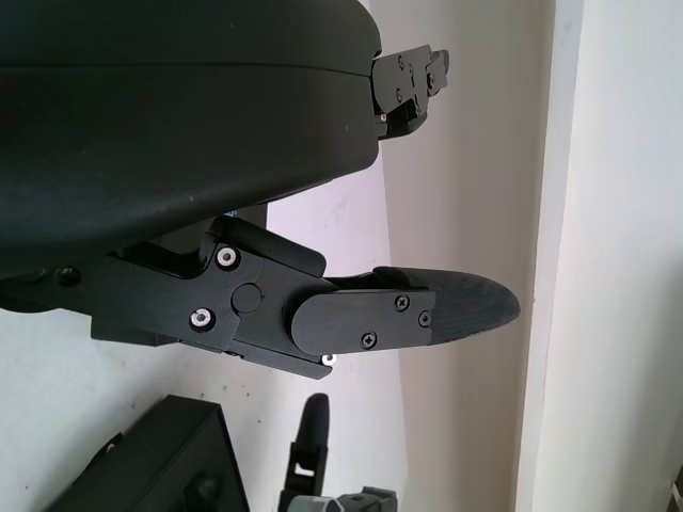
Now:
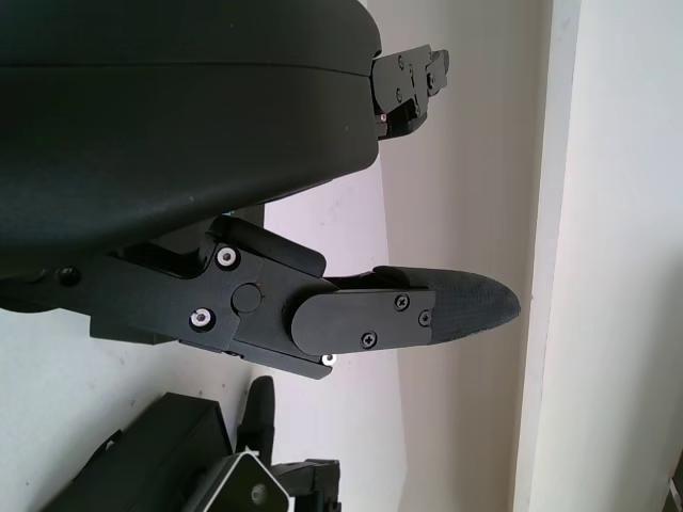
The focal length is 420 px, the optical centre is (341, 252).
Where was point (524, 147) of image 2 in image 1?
[526, 149]
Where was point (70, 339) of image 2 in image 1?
[71, 341]
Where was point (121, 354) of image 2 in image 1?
[122, 356]
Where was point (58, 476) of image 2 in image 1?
[57, 479]
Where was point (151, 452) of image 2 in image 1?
[151, 456]
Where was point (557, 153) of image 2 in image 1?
[560, 155]
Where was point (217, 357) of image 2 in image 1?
[218, 359]
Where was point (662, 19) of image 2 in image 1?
[665, 22]
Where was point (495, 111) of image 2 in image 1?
[497, 113]
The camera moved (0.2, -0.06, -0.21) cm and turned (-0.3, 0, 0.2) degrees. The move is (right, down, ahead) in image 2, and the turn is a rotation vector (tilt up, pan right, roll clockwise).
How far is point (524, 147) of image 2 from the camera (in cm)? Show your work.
Match in image 1: (526, 149)
Lens distortion: small
Without the rotation = (526, 149) rotated by (0.3, 0, -0.2) degrees = (526, 146)
Shift in x = 526 - 524 = 2 px, too small to triangulate
Depth: about 52.3 cm
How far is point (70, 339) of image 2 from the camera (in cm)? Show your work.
Match in image 1: (71, 341)
Lens distortion: small
Without the rotation = (71, 341) rotated by (0.3, 0, -0.2) degrees = (72, 340)
Shift in x = 72 - 70 = 2 px, too small to triangulate
Depth: about 19.0 cm
